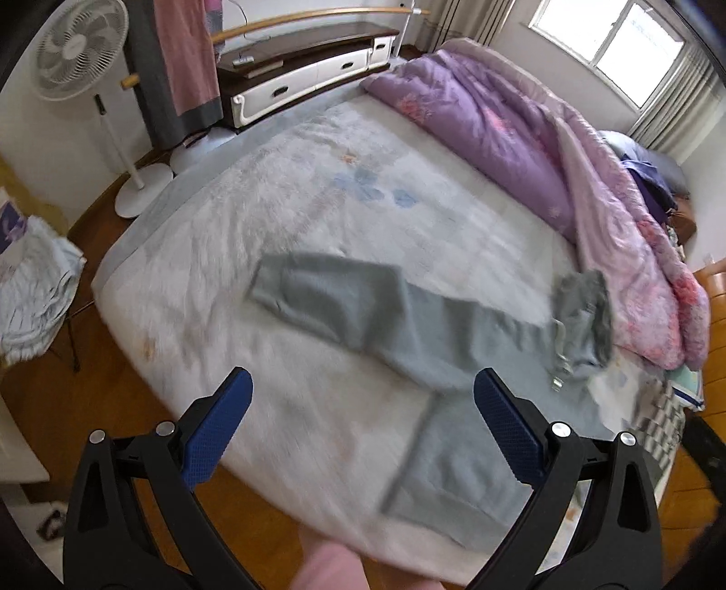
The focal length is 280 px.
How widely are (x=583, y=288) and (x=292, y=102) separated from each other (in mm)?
1586

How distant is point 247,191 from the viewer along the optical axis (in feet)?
1.749

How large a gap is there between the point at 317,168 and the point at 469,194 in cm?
39.0

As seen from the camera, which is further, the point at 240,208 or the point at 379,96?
the point at 379,96

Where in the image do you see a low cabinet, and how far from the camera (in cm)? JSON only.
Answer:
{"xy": [309, 68], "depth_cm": 115.8}

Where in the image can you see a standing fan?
[81, 46]

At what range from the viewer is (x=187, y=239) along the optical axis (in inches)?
18.75

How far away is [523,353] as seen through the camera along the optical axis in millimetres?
523

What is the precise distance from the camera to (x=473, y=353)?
1.627 feet

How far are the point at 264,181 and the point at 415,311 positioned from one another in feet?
1.377

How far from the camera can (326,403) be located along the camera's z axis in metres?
0.423

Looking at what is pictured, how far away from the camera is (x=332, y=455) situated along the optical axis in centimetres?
39.2

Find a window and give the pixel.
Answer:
(617,46)

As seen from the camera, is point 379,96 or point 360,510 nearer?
point 360,510

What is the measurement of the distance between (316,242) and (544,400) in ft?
1.978

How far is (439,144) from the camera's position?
71.8cm

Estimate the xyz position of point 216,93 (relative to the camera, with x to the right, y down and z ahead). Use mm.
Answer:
(-630, -853, 843)

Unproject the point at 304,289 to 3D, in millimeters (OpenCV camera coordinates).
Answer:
(-101, -5, 472)

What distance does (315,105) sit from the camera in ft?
2.228
